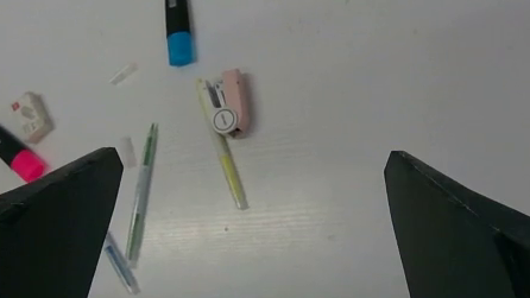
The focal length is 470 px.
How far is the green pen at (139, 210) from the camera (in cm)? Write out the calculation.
True size: about 14.3 cm
Edge pixels: (131, 266), (152, 124)
Apparent size = sqrt((152 - 131)^2 + (266 - 124)^2) = 144 px
Depth = focal length * true size / apparent size = 470 * 14.3 / 144 = 46.7 cm
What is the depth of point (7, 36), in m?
0.602
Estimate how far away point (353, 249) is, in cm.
39.9
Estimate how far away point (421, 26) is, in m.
0.438
